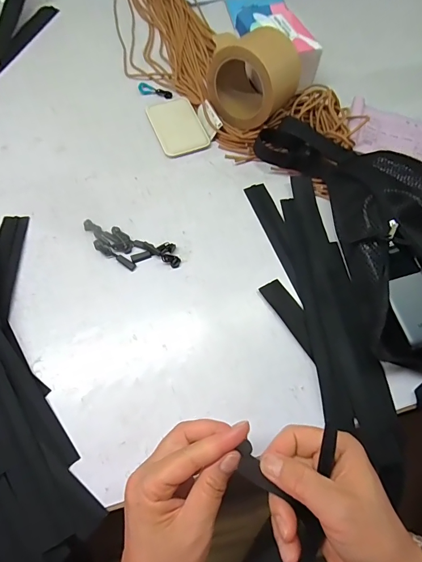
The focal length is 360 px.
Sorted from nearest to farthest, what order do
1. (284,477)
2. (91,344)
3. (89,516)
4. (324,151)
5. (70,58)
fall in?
(284,477)
(89,516)
(91,344)
(324,151)
(70,58)

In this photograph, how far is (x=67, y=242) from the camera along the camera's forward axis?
442 mm

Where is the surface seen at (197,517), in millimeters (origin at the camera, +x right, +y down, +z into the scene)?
(-9, 158, 240)

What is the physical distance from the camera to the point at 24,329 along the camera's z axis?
0.393 metres

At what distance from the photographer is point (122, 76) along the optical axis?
22.47 inches

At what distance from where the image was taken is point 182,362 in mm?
390

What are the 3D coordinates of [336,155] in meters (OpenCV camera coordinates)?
(0.170, -0.171, 0.488)

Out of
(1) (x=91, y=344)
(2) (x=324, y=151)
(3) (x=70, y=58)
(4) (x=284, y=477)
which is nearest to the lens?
(4) (x=284, y=477)

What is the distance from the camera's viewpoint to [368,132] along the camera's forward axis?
52.9 centimetres

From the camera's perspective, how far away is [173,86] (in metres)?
0.560

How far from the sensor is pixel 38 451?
1.107ft

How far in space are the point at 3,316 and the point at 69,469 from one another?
17.5 centimetres

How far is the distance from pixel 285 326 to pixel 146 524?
0.241 meters

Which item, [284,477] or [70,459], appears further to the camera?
[70,459]

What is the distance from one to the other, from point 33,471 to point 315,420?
27.4 cm

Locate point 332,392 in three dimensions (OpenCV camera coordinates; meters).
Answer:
(0.128, 0.118, 0.378)

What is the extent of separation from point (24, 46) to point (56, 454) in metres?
0.613

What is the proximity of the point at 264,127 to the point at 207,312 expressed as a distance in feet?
0.898

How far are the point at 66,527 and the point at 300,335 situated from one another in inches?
11.49

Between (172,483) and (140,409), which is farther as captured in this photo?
(140,409)

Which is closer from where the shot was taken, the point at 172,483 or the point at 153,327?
the point at 172,483

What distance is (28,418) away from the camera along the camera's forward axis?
13.68 inches

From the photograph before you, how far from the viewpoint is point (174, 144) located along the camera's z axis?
504 millimetres
